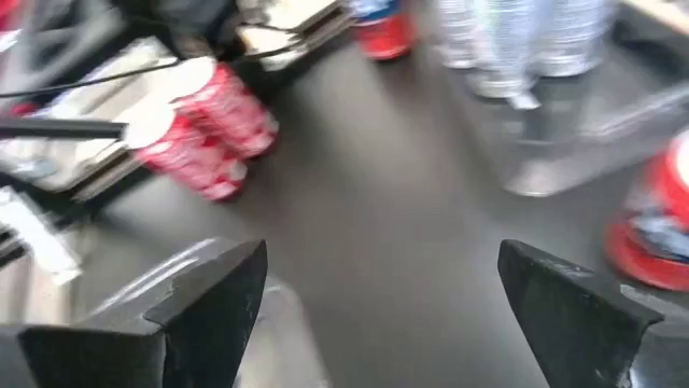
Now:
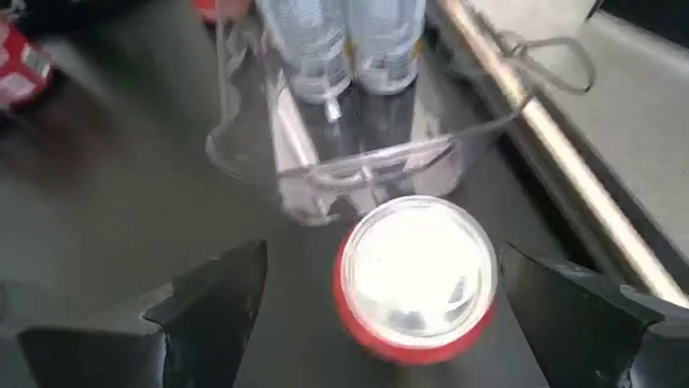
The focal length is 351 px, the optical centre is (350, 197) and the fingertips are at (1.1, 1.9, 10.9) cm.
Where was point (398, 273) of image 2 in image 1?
out of view
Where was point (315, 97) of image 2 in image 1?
[505, 92]
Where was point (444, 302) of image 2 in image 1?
out of view
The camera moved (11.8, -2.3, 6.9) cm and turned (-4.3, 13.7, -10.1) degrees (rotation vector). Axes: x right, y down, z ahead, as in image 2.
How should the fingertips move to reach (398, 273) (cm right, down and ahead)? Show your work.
Same point in image 1: out of view, so can't triangulate
Depth ≈ 12.3 cm
Right of the camera = (x - centre x) * depth / focal length = (398 - 350) * 12.3 / 351 = 1.7 cm
Down from the camera = (y - centre y) * depth / focal length = (273 - 197) * 12.3 / 351 = 2.7 cm
Offset = (right, down, depth) - fingertips = (1.7, 2.7, 12.3) - (1.1, 1.9, 10.9) = (0.6, 0.8, 1.4) cm
Is that point where the fingertips would close? maybe
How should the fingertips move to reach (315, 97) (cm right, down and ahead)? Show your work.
Same point in image 1: (505, 92)
Lens distortion: small
Corrected for the turn = (505, 92) rotated by (4.3, -13.7, 10.1) degrees = (432, 92)
Disparity in x = 432 - 315 = 117 px
Pixels from centre = 432 - 350 = 82 px
Depth = (focal length * move right - pixels from centre * move ahead) / disparity = (351 * 11.8 - 82 * 6.9) / 117 = (4141.8 - 565.8) / 117 = 3576 / 117 = 30.6 cm
Right of the camera = (x - centre x) * depth / focal length = (315 - 350) * 30.6 / 351 = -3.1 cm
Down from the camera = (y - centre y) * depth / focal length = (97 - 197) * 30.6 / 351 = -8.7 cm
Offset = (right, down, depth) - fingertips = (-3.1, -8.7, 30.6) - (1.1, 1.9, 10.9) = (-4.2, -10.6, 19.7) cm
Is that point where the fingertips would close? no
